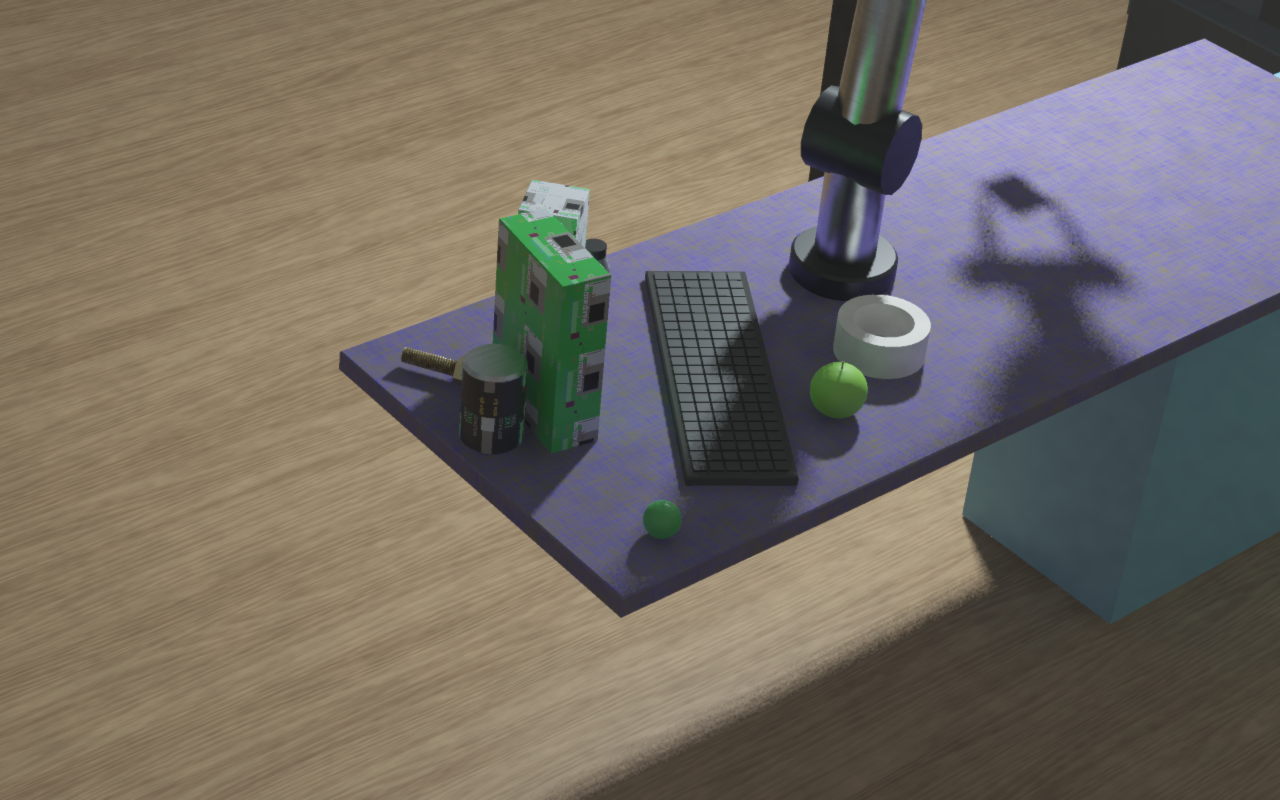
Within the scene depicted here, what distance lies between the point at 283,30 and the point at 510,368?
2606mm

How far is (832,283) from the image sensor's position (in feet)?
10.018

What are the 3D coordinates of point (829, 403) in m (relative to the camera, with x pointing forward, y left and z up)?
(2.825, -0.224, -0.004)

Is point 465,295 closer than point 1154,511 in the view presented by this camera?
No

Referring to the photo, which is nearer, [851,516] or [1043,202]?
[1043,202]

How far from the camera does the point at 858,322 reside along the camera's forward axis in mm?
2987

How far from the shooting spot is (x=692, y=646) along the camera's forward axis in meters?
3.609

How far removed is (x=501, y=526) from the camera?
3.807 m

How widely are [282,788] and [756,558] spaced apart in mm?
882

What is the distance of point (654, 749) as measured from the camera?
11.228ft

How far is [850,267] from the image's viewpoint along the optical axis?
3072mm

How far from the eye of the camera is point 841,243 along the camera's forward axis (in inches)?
120.16

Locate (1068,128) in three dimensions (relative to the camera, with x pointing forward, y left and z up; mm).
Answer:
(3495, -625, 396)

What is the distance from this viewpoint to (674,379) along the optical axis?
2875 millimetres

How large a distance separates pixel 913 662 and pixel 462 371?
3.863ft

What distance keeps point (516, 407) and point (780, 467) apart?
0.310 meters

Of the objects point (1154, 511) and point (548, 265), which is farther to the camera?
point (1154, 511)
